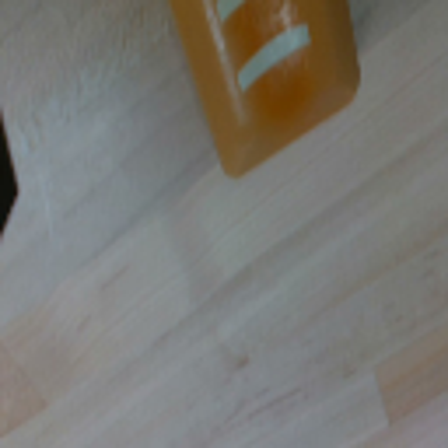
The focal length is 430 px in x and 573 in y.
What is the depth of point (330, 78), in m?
0.127
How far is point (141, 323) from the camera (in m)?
0.180
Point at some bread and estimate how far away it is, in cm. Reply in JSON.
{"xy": [267, 75], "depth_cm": 12.3}
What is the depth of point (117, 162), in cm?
15.2
